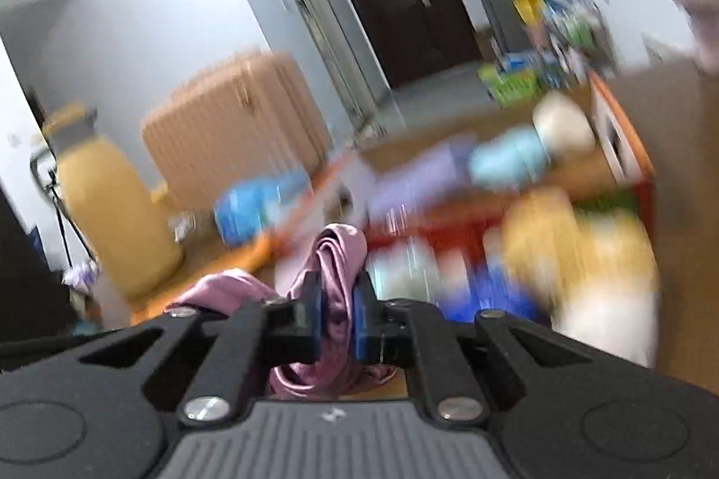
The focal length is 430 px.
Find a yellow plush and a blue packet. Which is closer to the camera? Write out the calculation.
Yellow plush: pixel (578, 244), depth ≈ 21.9 cm
Blue packet: pixel (248, 204), depth ≈ 61.2 cm
Compare the depths: 21.9 < 61.2
Answer: yellow plush
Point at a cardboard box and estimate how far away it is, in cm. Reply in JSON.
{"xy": [618, 135], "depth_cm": 32.3}
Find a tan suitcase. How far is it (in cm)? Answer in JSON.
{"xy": [231, 117], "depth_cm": 67.8}
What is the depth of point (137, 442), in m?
0.04
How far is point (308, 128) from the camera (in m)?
0.72
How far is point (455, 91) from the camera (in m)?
3.86
